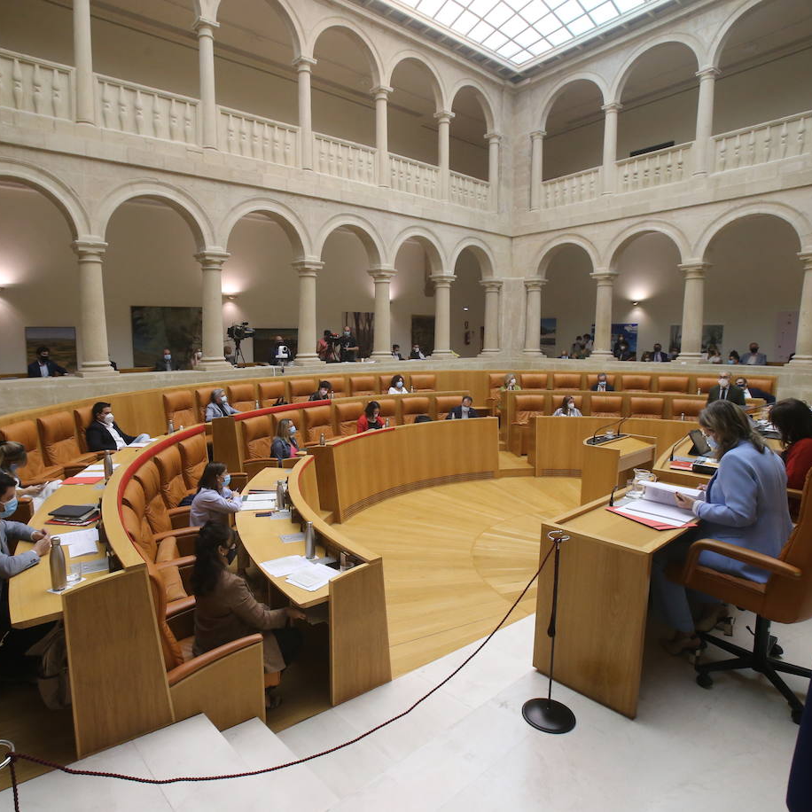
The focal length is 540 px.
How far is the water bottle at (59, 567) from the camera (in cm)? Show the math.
Endpoints: (55, 536), (60, 591)
Actual span ~ 28.0 cm
Span in pixels = sqrt((60 - 55)**2 + (591 - 536)**2) = 55 px
Distance from the camera = focal length * actual span / span in pixels = 540 * 28.0 / 55 = 274.9 cm
